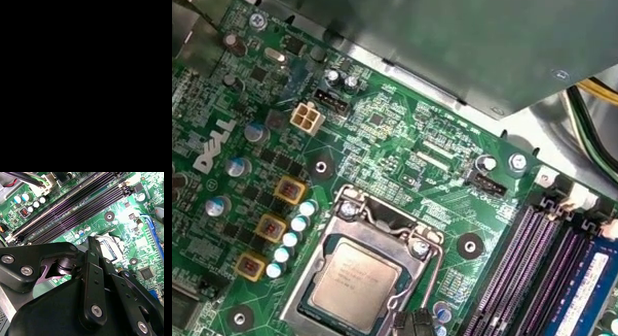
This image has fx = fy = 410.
**Give me the direct distance from the metal box located at (471, 0) to the green motherboard located at (399, 159). Answer in cm.**
Around 8.9 centimeters, point to point.

**Along the viewing direction, how far away is the metal box located at (471, 0) (cm)?**
Depth: 10.6 centimeters.

**How far into the scene is the cpu located at (359, 283), counting from the camera (cm)?**
I'd say 17.4 centimeters.

**Estimate the camera's range to the green motherboard located at (399, 159). Answer in cm.**
Maybe 18.3 centimeters.

**Length of the straight line joining the cpu located at (359, 283) and the spot at (349, 46) (cm)?**
Approximately 10.8 centimeters.

